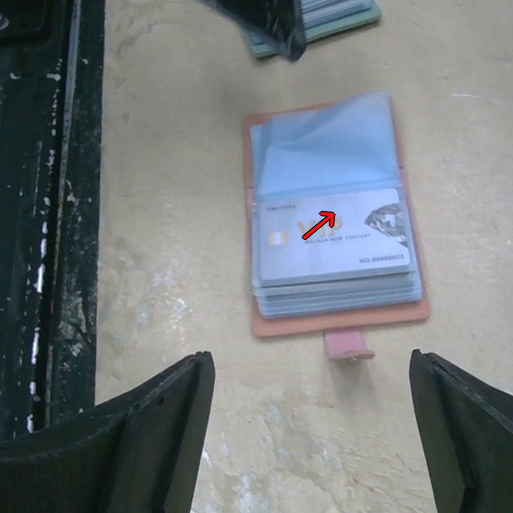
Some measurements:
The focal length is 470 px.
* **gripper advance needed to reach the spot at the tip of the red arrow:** 5.2 in
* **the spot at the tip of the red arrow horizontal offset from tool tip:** right by 0.4 in
